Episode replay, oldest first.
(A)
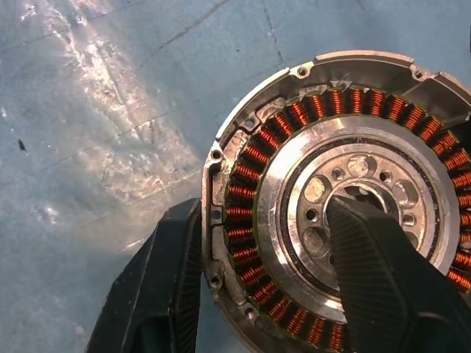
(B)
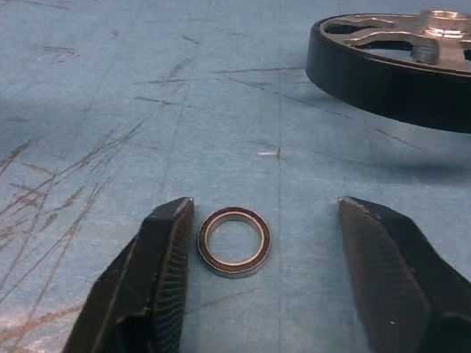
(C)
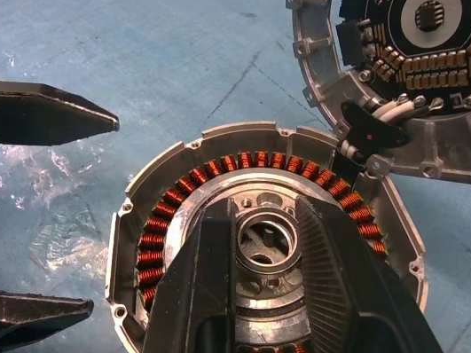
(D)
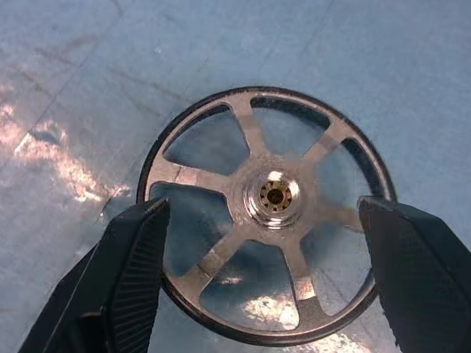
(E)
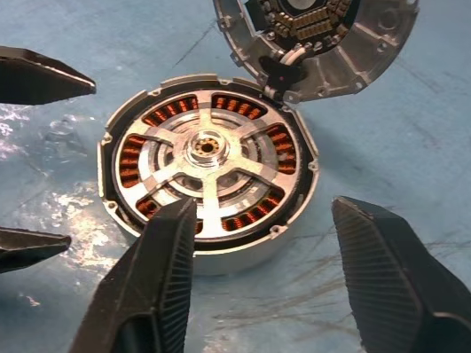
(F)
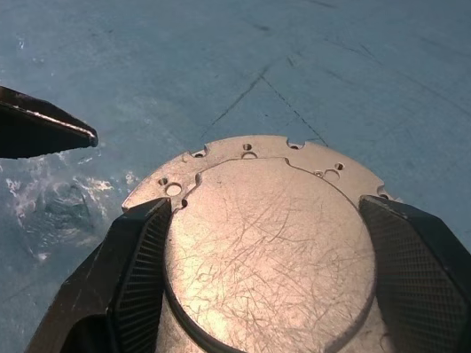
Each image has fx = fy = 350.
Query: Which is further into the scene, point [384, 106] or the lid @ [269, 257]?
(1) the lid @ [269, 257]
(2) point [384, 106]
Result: 2
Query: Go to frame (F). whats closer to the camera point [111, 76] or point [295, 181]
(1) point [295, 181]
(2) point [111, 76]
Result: 1
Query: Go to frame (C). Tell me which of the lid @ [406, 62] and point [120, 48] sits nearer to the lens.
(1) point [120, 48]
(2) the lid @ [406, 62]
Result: 2
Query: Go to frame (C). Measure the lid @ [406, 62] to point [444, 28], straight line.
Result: 0.5 in
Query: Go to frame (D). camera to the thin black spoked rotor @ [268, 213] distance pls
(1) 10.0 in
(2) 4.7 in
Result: 2
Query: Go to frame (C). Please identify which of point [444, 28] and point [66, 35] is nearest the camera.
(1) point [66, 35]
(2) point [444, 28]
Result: 2
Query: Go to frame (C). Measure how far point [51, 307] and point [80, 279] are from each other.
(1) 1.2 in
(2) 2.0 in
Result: 2
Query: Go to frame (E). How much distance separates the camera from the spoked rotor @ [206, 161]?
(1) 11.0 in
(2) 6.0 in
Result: 2
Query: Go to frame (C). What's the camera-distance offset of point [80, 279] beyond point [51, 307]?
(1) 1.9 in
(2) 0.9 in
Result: 1
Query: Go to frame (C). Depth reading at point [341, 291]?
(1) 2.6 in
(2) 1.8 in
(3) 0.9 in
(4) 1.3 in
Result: 1
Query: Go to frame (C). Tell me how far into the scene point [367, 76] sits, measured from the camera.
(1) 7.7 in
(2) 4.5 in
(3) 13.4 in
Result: 2
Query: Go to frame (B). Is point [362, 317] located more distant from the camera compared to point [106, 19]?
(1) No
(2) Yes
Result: 1
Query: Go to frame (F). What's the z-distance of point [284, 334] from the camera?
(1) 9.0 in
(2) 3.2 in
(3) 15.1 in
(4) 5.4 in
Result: 2
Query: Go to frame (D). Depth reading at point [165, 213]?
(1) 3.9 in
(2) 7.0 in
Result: 1
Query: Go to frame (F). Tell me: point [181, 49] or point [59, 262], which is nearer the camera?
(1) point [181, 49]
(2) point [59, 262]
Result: 2
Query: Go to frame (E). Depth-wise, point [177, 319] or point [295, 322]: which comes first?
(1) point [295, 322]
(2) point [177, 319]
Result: 2
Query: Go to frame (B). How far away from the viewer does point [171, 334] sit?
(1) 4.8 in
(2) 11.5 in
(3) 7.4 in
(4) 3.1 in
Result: 4
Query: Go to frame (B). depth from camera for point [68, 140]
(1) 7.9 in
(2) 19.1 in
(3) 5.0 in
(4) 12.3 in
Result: 3
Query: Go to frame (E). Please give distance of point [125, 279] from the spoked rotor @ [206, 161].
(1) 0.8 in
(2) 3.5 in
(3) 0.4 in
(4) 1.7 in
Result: 2
